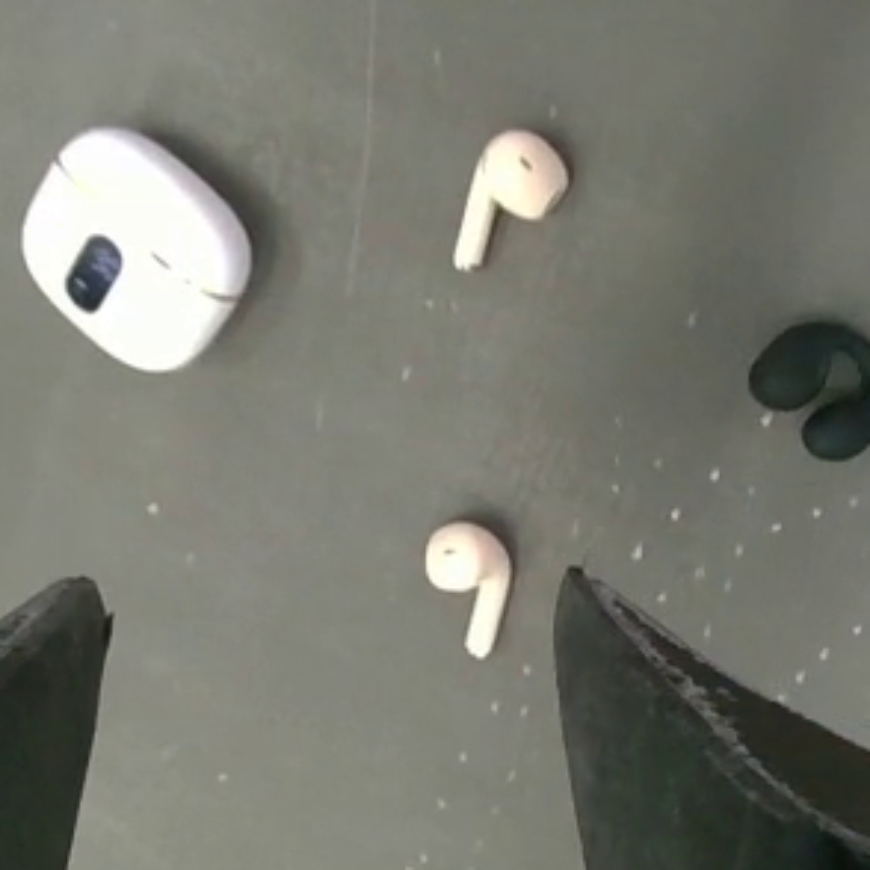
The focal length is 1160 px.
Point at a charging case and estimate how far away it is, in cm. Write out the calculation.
Position in the image: (137, 250)
Endpoints: (47, 177), (222, 323)
Apparent span = sqrt((222 - 47)^2 + (323 - 177)^2) = 228 px
True span ≈ 5.2 cm
Depth = focal length * true span / apparent span = 1160 * 5.2 / 228 = 26.5 cm
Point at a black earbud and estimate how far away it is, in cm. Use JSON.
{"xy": [794, 368], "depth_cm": 21.8}
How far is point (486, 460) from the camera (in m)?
0.259
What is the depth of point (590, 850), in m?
0.126
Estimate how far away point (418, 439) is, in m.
0.264
